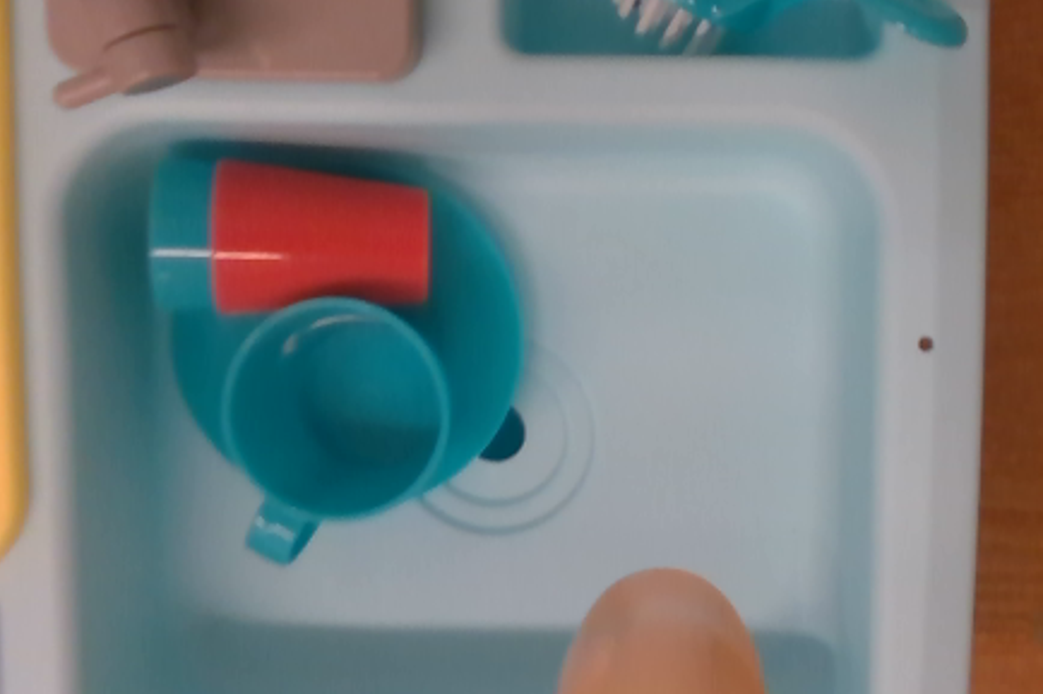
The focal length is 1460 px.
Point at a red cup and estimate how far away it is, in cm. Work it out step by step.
Position in the image: (313, 238)
Endpoints: (210, 237), (431, 237)
Span in pixels = 431 - 210 = 221 px
Real span: about 5.5 cm
Distance = focal length * real span / span in pixels = 1460 * 5.5 / 221 = 36.3 cm
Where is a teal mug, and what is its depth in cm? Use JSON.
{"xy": [335, 414], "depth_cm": 42.0}
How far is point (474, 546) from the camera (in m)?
0.429
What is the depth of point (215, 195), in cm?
37.1
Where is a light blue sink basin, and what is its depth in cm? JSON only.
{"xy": [719, 289], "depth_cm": 41.9}
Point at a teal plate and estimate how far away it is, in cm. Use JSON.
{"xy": [493, 298], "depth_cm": 41.0}
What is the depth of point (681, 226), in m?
0.417
